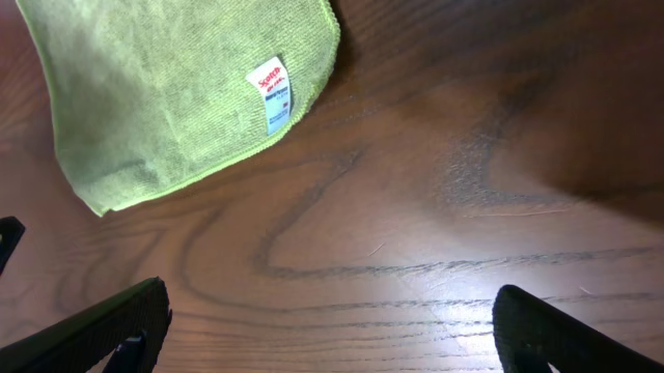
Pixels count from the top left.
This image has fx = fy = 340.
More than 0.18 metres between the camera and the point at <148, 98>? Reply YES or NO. YES
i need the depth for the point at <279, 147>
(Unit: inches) 7.7 inches
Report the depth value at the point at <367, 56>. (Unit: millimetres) 158 millimetres
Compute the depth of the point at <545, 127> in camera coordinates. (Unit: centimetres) 12.7 centimetres
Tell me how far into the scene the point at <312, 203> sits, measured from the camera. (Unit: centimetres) 19.1 centimetres
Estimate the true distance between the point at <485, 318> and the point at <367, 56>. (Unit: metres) 0.132 metres
